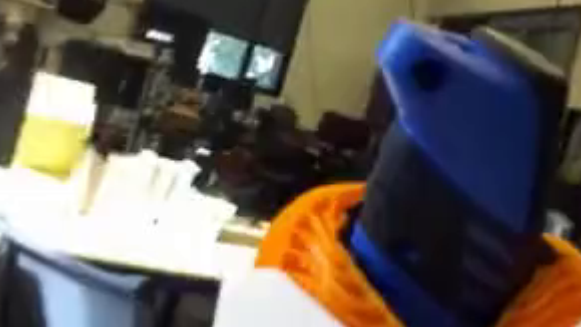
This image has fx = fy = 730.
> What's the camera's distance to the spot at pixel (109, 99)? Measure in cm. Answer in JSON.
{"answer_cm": 366.5}
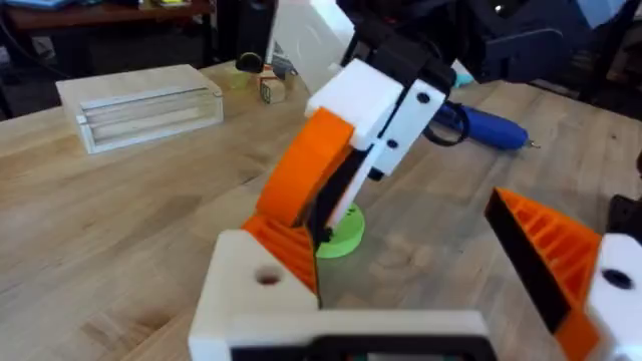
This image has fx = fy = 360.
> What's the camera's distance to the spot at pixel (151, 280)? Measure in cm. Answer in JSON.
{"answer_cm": 32.2}
